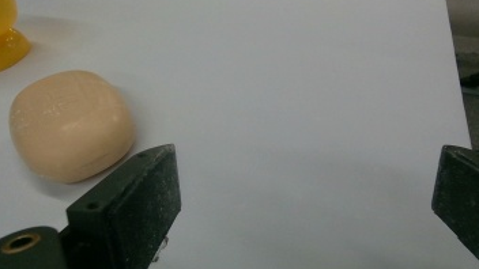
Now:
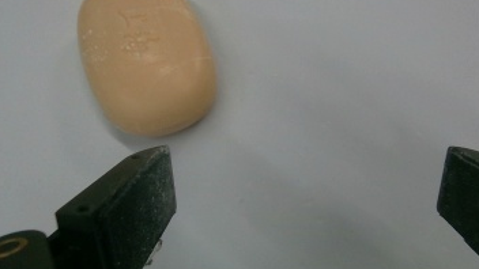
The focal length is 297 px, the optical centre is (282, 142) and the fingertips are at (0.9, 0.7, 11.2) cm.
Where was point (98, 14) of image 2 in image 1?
[26, 99]
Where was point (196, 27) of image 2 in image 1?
[111, 89]
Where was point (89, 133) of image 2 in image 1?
[15, 196]
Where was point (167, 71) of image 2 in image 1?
[84, 120]
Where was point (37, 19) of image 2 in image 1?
out of view
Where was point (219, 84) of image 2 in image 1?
[141, 131]
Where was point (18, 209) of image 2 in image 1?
out of view
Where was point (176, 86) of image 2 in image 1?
[92, 128]
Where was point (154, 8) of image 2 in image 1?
[73, 84]
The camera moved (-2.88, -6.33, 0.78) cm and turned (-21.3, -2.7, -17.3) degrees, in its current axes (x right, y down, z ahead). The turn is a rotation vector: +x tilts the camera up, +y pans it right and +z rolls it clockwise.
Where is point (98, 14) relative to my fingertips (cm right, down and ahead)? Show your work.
In image 1: (26, 99)
Lens distortion: small
Corrected for the turn = (26, 99) rotated by (21.3, 2.7, 17.3) degrees = (49, -110)
Disparity in y = -110 − 14 = -124 px
Pixels from centre = -110 − 142 = -252 px
Depth = (focal length × move down − pixels from centre × move ahead) / disparity = (297 × (-6.33) − (-252) × 0.78) / (-124) = (-1880.01 − (-196.56)) / (-124) = -1683.45 / (-124) = 13.6 cm
Right of the camera ≈ -8.6 cm
Down from the camera ≈ -5.9 cm
From the fingertips = (right, down, depth) − fingertips = (-8.6, -5.9, 13.6) − (0.9, 0.7, 11.2) = (-9.5, -6.6, 2.4) cm
Would closing now pinch that exact spot? no
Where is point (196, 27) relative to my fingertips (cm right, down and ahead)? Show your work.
In image 1: (111, 89)
Lens distortion: small
Corrected for the turn = (111, 89) rotated by (21.3, 2.7, 17.3) degrees = (144, -93)
Disparity in y = -93 − 27 = -120 px
Pixels from centre = -93 − 142 = -235 px
Depth = (focal length × move down − pixels from centre × move ahead) / disparity = (297 × (-6.33) − (-235) × 0.78) / (-120) = (-1880.01 − (-183.3)) / (-120) = -1696.71 / (-120) = 14.1 cm
Right of the camera = (x − centre x) × depth / focal length = (196 − 282) × 14.1 / 297 = -4.1 cm
Down from the camera = (y − centre y) × depth / focal length = (27 − 142) × 14.1 / 297 = -5.5 cm
From the fingertips = (right, down, depth) − fingertips = (-4.1, -5.5, 14.1) − (0.9, 0.7, 11.2) = (-5.0, -6.2, 2.9) cm
Would closing now pinch that exact spot? no
